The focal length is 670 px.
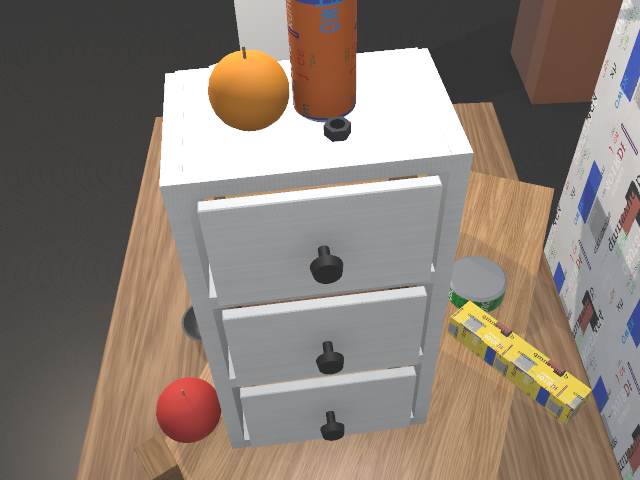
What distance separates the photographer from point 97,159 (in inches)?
104.12

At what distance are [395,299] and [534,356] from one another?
0.320 metres

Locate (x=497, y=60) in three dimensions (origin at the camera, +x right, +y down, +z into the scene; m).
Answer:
(0.798, -0.807, 3.032)

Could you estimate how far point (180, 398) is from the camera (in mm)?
796

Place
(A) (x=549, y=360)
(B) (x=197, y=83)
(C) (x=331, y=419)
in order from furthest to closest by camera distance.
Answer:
(A) (x=549, y=360) > (C) (x=331, y=419) > (B) (x=197, y=83)

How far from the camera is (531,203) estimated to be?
3.617ft

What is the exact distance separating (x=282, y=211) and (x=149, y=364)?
0.479 m

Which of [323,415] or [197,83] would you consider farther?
[323,415]

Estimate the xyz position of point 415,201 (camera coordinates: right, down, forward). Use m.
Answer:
(0.076, -0.031, 0.539)

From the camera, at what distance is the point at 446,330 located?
3.075ft

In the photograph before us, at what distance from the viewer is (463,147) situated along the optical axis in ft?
1.735

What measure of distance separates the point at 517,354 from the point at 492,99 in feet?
7.075

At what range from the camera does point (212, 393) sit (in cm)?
81.5

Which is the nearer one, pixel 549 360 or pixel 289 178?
pixel 289 178

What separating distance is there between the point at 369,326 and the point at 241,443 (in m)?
0.273

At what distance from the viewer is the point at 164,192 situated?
51.3 cm

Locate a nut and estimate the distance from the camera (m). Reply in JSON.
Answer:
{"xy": [337, 128], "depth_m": 0.549}

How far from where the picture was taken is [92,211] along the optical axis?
244.5 centimetres

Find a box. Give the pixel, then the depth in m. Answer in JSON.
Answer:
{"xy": [519, 362], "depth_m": 0.854}
